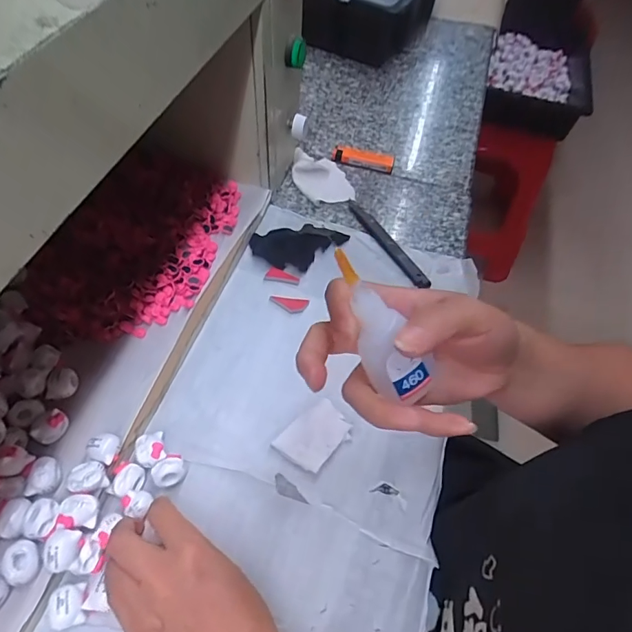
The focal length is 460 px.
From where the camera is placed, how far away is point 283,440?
1.232ft

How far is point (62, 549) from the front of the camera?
29.6 cm

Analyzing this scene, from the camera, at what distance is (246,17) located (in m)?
0.379

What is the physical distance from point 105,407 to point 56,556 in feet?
0.373

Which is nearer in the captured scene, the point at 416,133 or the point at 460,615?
the point at 460,615

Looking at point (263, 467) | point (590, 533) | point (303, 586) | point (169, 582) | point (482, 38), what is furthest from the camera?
point (482, 38)

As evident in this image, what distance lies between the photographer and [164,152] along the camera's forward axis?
0.496 meters

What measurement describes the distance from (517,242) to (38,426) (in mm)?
1436

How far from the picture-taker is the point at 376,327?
211 millimetres

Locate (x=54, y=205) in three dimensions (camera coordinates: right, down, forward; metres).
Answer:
(-0.275, -0.116, 0.480)

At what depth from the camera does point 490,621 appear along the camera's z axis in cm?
24.9

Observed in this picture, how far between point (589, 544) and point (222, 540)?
0.237 metres

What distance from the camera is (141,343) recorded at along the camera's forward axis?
1.337ft

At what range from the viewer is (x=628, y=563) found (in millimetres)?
189

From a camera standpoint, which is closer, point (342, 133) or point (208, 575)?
point (208, 575)

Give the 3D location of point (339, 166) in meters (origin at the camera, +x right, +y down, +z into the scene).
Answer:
(0.030, -0.194, 0.592)

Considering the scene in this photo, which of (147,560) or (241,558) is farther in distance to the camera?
(241,558)

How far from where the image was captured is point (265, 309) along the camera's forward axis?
1.483ft

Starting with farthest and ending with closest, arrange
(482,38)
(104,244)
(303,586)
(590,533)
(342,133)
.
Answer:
(482,38) > (342,133) > (104,244) > (303,586) > (590,533)

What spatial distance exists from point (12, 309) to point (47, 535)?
0.642 feet

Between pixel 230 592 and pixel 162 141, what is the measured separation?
0.430 m

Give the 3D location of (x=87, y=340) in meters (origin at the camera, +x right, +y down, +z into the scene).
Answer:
(-0.201, 0.021, 0.402)

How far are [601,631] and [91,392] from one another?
0.363 meters
